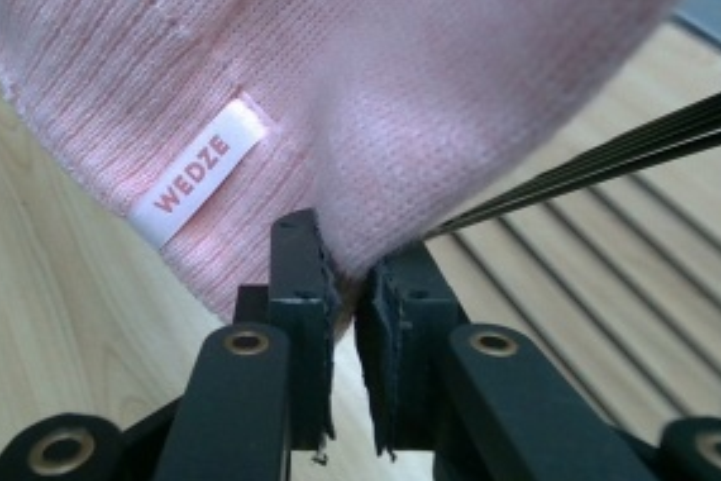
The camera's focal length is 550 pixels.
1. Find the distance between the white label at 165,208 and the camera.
approx. 14.3 cm
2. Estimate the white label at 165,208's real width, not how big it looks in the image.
approx. 1.2 cm
